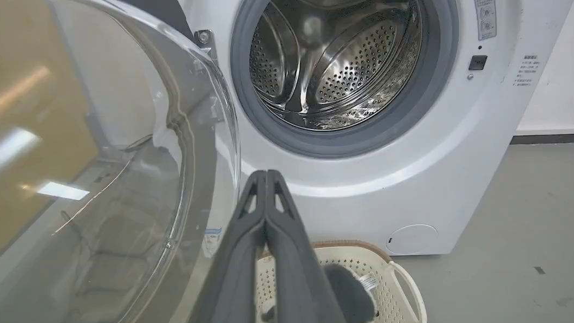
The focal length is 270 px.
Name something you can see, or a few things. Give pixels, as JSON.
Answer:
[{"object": "door", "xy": [63, 180]}]

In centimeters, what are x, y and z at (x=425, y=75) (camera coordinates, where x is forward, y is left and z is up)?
(43.6, -22.4, 13.9)

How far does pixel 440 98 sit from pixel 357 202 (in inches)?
9.47

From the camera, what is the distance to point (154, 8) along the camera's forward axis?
247 mm

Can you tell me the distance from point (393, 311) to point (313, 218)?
0.222 meters

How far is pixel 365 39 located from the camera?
28.80 inches

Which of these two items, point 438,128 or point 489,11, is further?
point 438,128

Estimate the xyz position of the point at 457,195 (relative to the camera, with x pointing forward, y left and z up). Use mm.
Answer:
(543, -341, -68)

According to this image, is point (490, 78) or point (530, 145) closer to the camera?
point (490, 78)

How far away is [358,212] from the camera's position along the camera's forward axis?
0.565 m

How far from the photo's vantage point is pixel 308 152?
502mm

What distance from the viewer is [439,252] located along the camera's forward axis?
2.140 ft

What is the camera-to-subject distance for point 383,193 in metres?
0.536

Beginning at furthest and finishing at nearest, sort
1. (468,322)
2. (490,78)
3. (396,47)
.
(396,47)
(468,322)
(490,78)

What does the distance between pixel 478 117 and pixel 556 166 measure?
0.848 metres

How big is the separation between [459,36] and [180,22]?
0.385m

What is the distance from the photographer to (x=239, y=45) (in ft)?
1.280

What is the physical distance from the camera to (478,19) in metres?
0.375
